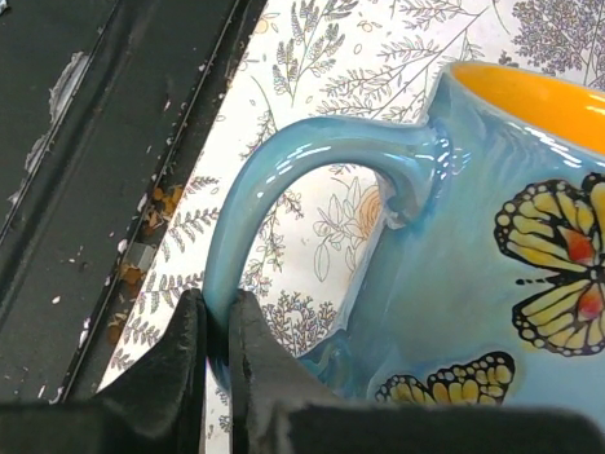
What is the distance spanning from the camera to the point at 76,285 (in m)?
0.27

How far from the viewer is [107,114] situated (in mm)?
298

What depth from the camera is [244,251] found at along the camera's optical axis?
129 millimetres

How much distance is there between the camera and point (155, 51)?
0.31m

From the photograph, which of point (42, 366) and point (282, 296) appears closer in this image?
point (42, 366)

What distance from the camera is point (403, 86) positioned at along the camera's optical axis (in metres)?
0.35

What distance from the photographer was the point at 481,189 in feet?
0.39

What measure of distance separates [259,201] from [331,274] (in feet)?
0.63

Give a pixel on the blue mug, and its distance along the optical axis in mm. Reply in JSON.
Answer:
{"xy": [561, 268], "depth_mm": 116}

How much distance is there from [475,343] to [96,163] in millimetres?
228

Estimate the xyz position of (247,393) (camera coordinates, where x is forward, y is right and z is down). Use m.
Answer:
(0.080, -0.008, 0.024)

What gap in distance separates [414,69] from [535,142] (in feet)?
0.84

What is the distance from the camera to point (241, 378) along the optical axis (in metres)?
0.09

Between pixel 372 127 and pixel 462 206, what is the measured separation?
0.082 ft

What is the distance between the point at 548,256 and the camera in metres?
0.12

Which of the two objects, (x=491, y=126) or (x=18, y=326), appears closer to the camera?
(x=491, y=126)

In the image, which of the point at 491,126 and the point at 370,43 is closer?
the point at 491,126

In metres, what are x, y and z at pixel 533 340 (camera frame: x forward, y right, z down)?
(0.122, 0.047, 0.023)
